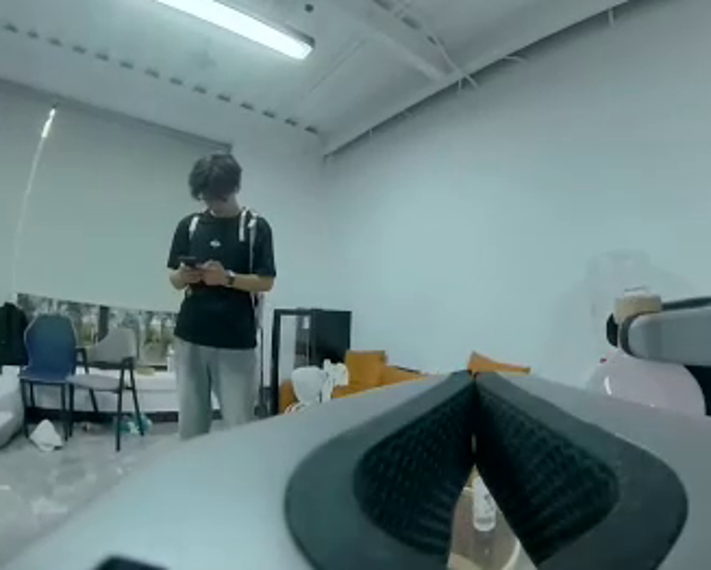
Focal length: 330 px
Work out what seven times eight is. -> Fifty-six
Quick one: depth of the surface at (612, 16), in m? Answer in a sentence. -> Along the camera's viewing axis, the surface at (612, 16) is 1.11 m out.
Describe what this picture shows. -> A person in a dark T-shirt and light grey trousers stands looking down at a phone in a pale room with chairs and orange furniture, seen past the dark fingers of a gripper.
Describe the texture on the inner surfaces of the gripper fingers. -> They are covered in a fine, grid-like pattern of small bumps.
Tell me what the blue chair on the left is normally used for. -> Sitting on
